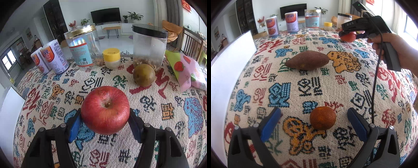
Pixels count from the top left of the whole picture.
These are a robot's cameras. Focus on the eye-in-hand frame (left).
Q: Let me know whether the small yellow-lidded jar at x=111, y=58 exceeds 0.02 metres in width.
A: yes
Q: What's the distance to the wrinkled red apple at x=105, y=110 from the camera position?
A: 0.088 metres
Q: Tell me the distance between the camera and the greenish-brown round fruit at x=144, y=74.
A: 0.137 metres
